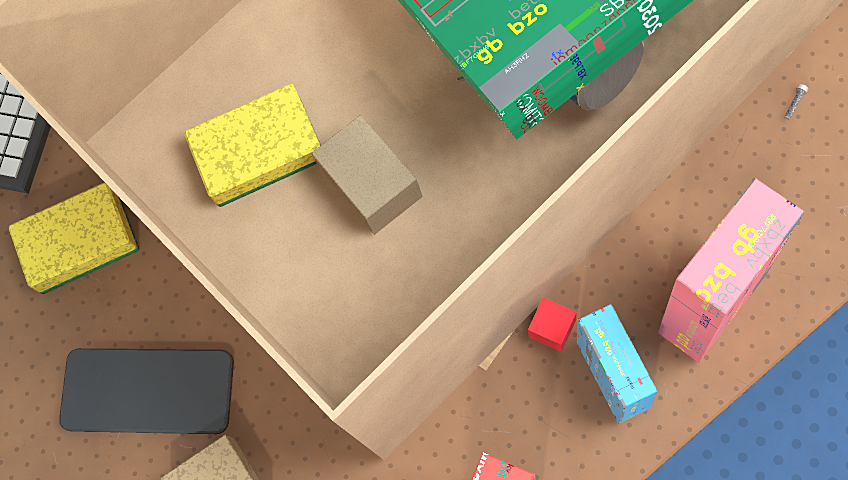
**Question:** Distance of the box at (728, 269) relative to the sponge at (73, 238) (centimetres)? Reply in plain English.
**Answer:** From the sponge at (73, 238) to the box at (728, 269) it is 54.8cm.

**Question:** Is the breadth of the phone smaller than 10cm? True or false?
**Answer:** true

**Question:** Length of the phone (centimetres)? Reply in plain English.
**Answer:** From one end to the other, the phone is roughly 14.4cm.

